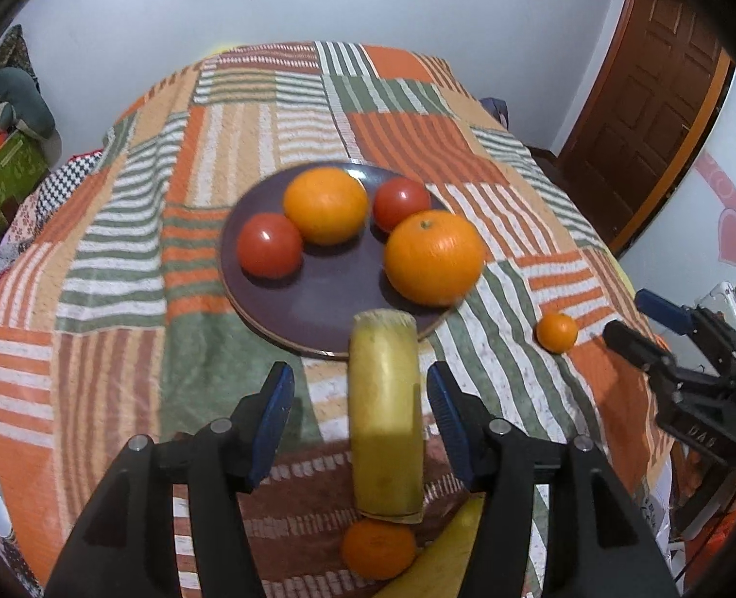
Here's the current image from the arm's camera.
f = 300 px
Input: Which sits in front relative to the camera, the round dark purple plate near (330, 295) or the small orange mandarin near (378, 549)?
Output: The small orange mandarin.
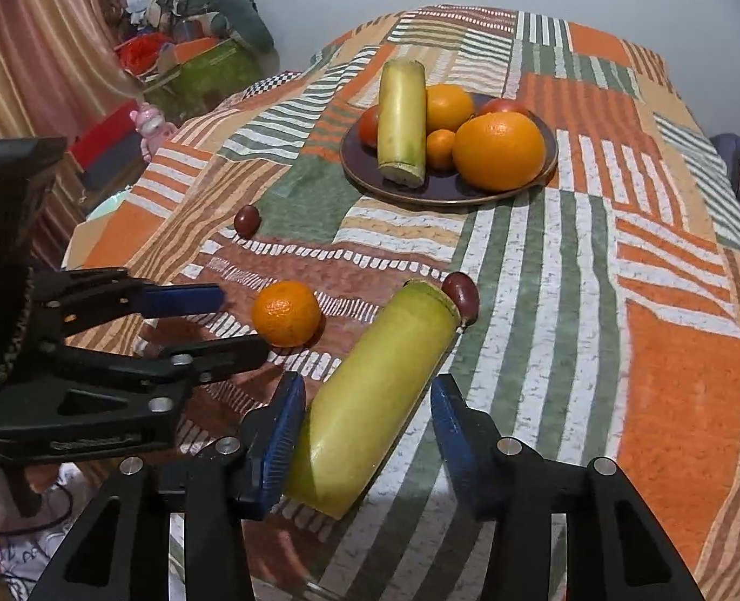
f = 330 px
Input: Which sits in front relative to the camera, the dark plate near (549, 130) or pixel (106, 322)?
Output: Pixel (106, 322).
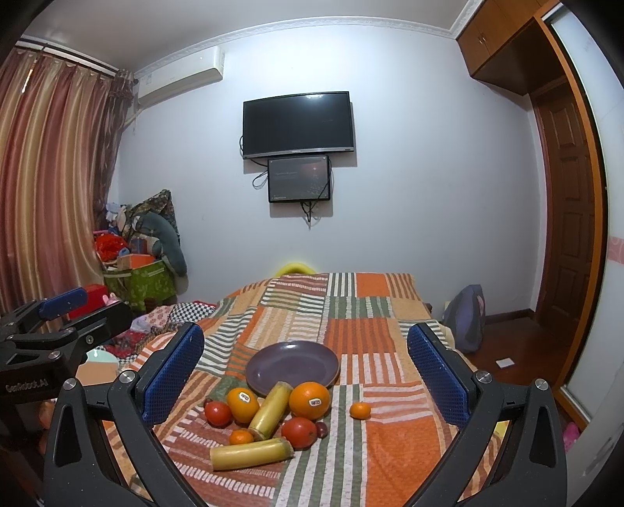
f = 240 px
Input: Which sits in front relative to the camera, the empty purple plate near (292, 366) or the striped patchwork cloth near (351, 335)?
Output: The empty purple plate.
